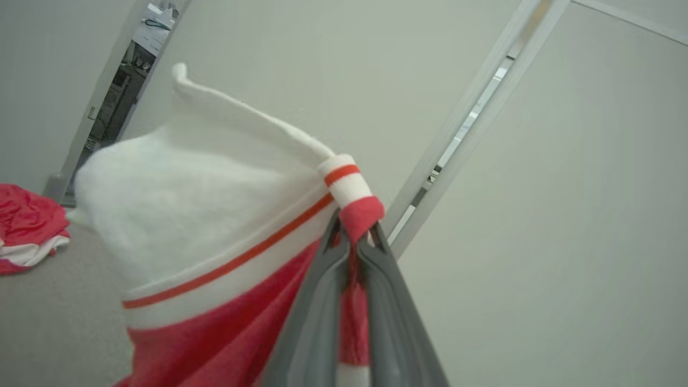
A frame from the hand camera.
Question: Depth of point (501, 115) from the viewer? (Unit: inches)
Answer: Around 22.6 inches.

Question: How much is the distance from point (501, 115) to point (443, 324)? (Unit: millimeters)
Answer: The distance is about 472 millimeters.

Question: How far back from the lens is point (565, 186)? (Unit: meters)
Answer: Its depth is about 0.529 meters.

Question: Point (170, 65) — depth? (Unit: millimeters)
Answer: Maybe 879 millimeters.

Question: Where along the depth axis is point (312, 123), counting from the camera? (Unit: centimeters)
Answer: Somewhere near 70.5 centimeters.

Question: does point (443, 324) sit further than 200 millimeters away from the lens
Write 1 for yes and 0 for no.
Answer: 1

